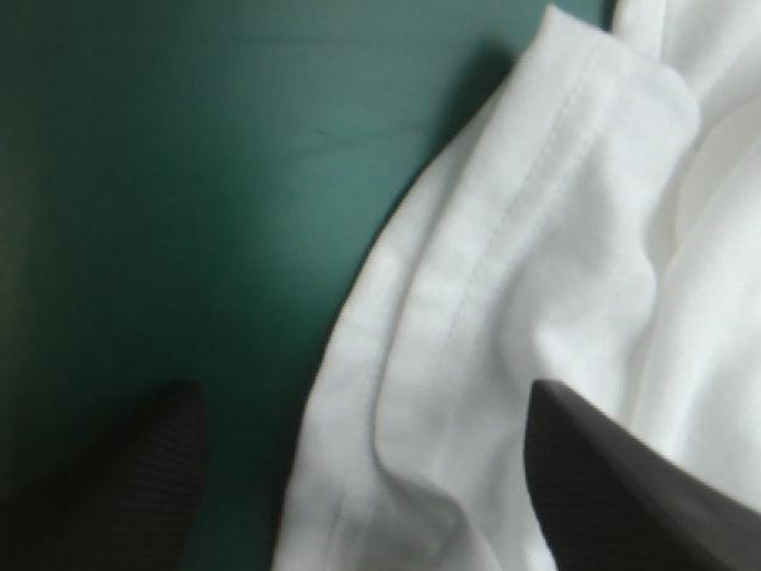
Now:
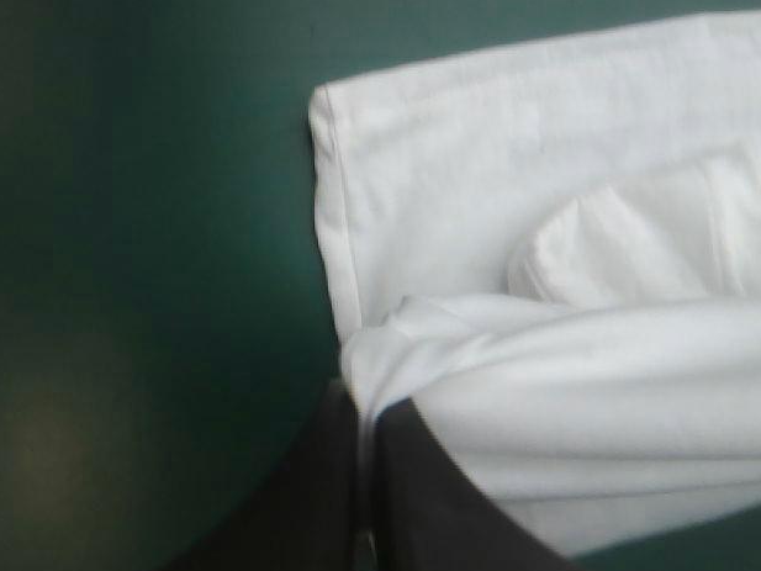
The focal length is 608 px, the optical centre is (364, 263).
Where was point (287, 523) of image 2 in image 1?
on the gripper
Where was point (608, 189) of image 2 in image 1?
out of view
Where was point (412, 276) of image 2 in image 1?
[695, 396]
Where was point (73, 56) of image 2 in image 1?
out of view
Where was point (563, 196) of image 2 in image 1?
out of view
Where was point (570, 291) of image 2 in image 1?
out of view
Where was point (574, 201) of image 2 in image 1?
out of view
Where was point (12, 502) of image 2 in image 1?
out of view
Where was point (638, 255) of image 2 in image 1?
out of view
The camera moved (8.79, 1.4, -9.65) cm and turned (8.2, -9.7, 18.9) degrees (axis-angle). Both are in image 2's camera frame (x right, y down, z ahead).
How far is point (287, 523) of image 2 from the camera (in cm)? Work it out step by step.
Same point in image 1: it moves with the camera, so can't triangulate
Depth by eye ≈ 7.1 cm
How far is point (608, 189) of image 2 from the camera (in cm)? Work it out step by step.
Same point in image 1: out of view, so can't triangulate
Depth by eye ≈ 21.7 cm
